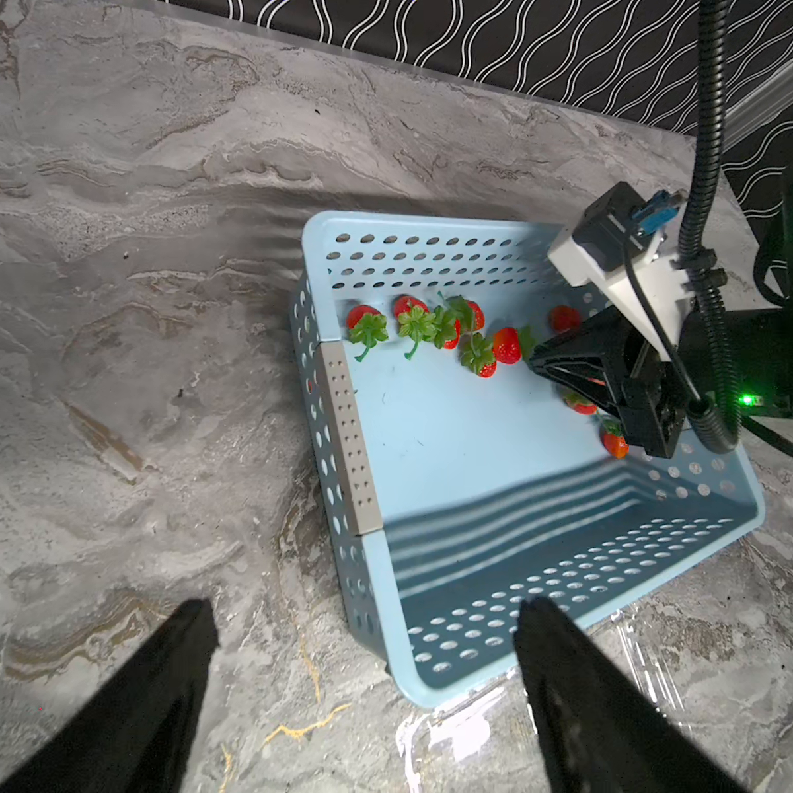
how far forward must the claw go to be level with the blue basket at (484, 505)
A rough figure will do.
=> 175 millimetres.
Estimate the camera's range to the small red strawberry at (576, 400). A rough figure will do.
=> 361 millimetres.
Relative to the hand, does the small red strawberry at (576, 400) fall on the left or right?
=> Right.
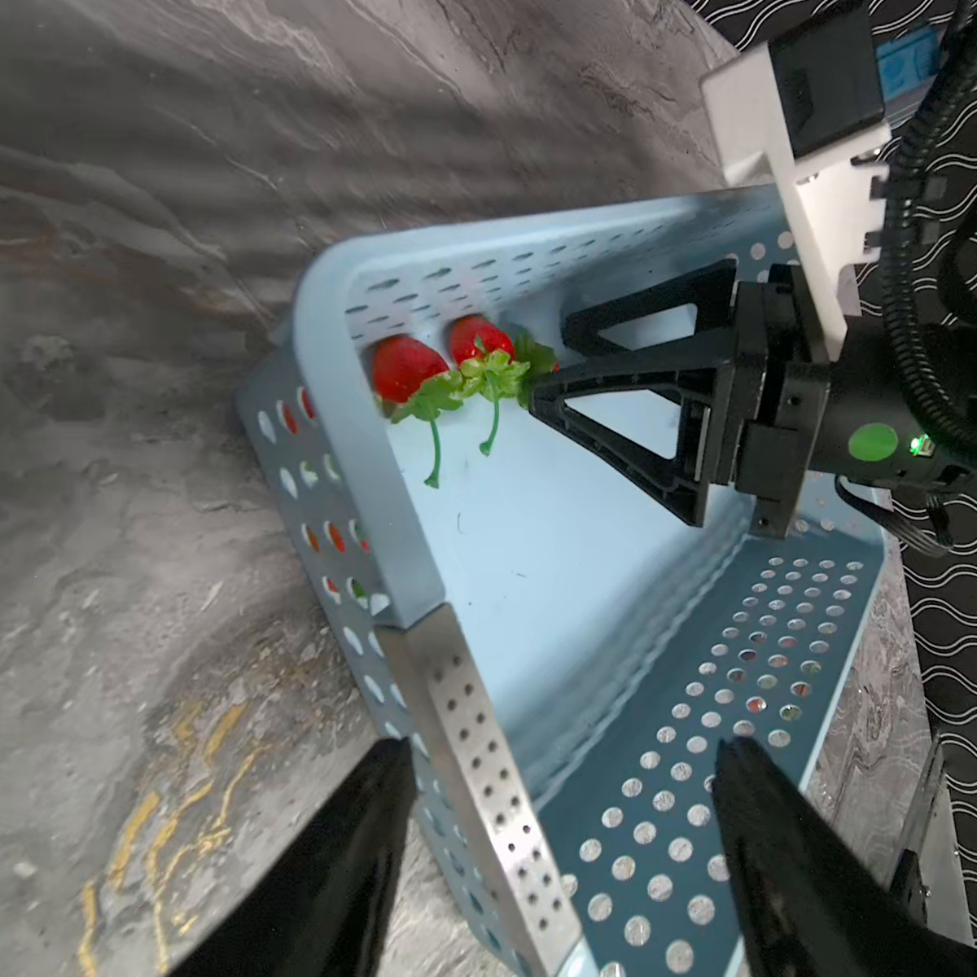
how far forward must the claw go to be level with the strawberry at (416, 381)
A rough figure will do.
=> 110 millimetres.
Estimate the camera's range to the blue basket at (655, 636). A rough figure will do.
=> 292 millimetres.
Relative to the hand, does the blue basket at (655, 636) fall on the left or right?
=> Right.
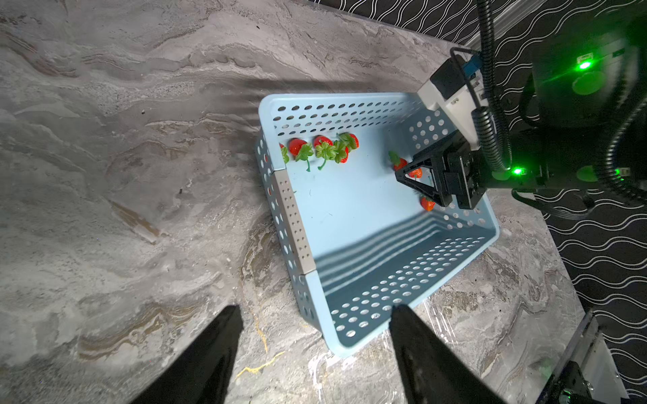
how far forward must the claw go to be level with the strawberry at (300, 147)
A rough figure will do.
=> 211 millimetres.
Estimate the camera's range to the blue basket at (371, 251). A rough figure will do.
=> 307 millimetres.
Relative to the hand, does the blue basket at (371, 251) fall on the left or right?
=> Right.
